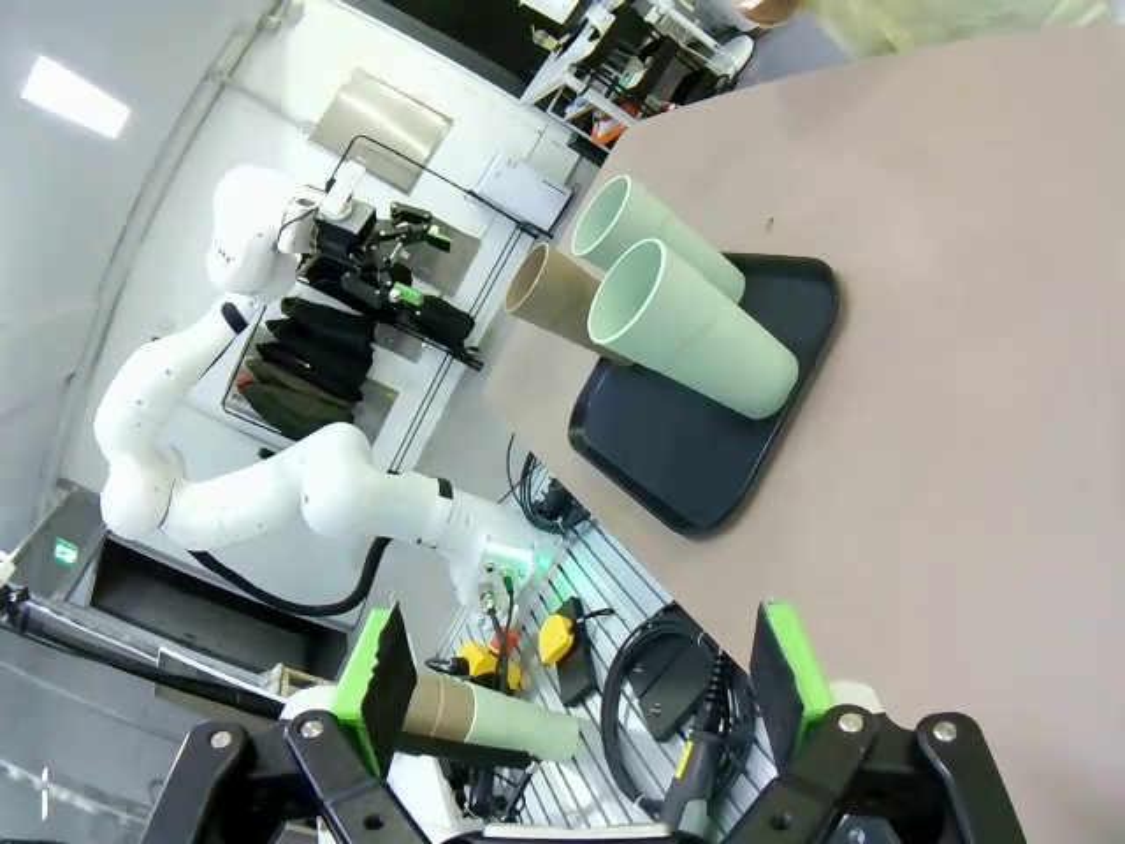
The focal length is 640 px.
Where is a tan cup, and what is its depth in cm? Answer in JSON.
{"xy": [552, 291], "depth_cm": 62.9}
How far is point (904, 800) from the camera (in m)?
0.093
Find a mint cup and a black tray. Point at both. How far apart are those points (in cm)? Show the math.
Mint cup: at (658, 315), depth ≈ 41.9 cm
Black tray: at (677, 449), depth ≈ 59.6 cm
Offset across the image ≈ 10.1 cm
Depth offset = 59.6 − 41.9 = 17.7 cm
Straight-line distance = √(offset across the image² + depth offset²) = √(10.1² + 17.7²) = 20.4 cm
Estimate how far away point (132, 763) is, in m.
2.679
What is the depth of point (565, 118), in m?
3.305
